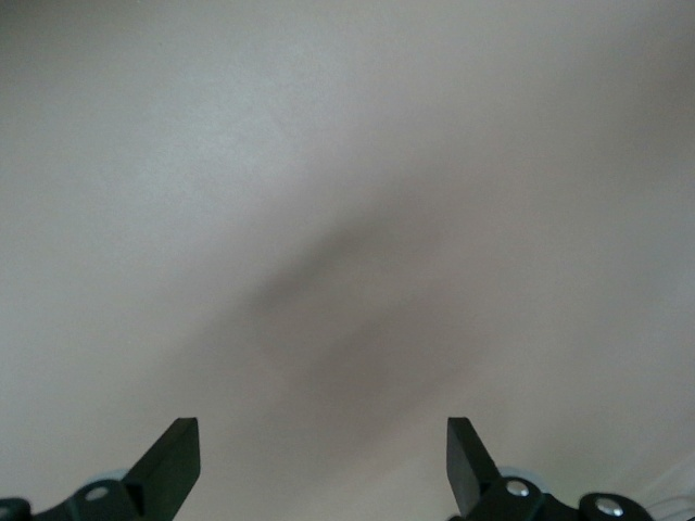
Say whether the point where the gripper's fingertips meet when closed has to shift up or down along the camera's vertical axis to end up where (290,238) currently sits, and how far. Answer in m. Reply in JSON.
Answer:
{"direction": "up", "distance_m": 0.092}

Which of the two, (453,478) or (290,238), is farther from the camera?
(290,238)

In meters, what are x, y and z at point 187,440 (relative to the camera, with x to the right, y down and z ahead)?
(-0.055, 0.059, 0.140)

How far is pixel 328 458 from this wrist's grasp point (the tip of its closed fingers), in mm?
403

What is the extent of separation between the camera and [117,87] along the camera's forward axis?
0.395 meters

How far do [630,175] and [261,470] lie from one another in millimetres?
580

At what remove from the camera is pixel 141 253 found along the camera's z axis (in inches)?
17.10

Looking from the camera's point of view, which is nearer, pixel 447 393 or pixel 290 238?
pixel 290 238

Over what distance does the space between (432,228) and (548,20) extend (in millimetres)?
256

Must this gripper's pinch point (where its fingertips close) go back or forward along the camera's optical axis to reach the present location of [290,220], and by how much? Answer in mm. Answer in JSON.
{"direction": "forward", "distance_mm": 290}

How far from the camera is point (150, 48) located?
39.2 cm

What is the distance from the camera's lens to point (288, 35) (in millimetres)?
411

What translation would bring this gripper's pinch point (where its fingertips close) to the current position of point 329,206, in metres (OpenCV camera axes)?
(-0.013, -0.126, 0.295)

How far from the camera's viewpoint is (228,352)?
47.6cm

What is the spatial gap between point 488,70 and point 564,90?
0.097 m

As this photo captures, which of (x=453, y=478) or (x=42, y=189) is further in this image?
(x=42, y=189)

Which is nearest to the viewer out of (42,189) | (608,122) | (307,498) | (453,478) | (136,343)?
(453,478)

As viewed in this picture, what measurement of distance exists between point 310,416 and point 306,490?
4.05 inches

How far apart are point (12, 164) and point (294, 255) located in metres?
0.281

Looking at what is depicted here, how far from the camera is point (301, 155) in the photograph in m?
0.441

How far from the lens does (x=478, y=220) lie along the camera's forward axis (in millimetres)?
491

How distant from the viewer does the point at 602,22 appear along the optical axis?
463mm

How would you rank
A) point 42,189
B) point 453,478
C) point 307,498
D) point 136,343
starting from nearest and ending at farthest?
point 453,478 → point 42,189 → point 136,343 → point 307,498

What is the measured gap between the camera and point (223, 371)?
0.480 meters

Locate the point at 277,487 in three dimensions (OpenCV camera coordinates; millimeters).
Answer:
(-91, 277, 521)

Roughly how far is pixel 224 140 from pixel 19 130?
7.29 inches

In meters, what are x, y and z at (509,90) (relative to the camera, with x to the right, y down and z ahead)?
(0.176, -0.193, 0.462)
